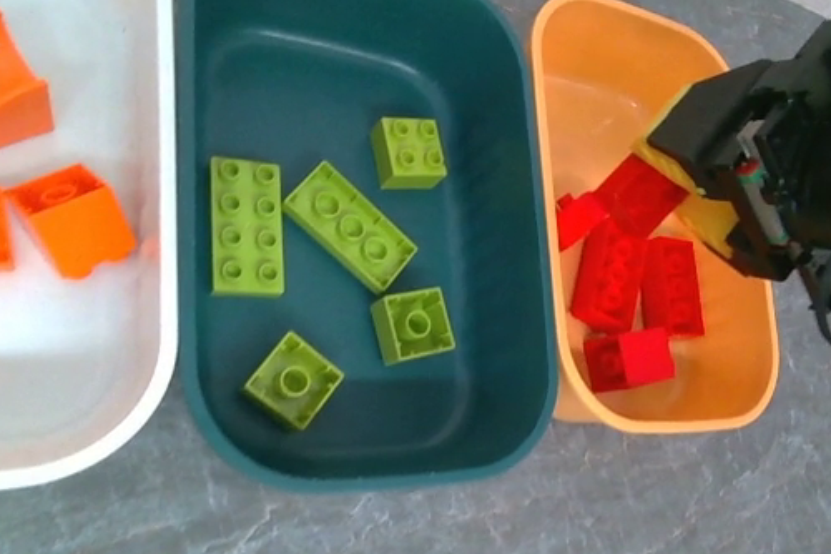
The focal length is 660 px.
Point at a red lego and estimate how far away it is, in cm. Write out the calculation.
Position in the image: (672, 280)
Endpoints: (668, 239), (675, 337)
Size in pixels = √((675 - 668)² + (337 - 239)²) = 98 px
Physical size ≈ 6.3 cm
Distance from the camera = focal length · physical size / size in pixels = 660 · 6.3 / 98 = 42.4 cm
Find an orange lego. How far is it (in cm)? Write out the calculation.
Position in the image: (70, 208)
Endpoints: (51, 174), (96, 265)
Size in pixels = √((96 - 51)² + (265 - 174)²) = 102 px
Physical size ≈ 4.2 cm
Distance from the camera = focal length · physical size / size in pixels = 660 · 4.2 / 102 = 27.2 cm
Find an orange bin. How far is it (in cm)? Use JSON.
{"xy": [612, 60], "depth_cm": 41.0}
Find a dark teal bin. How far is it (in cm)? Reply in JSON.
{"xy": [303, 50], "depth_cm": 33.8}
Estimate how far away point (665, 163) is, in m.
0.296
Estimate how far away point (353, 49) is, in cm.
34.8
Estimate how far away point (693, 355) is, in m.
0.427
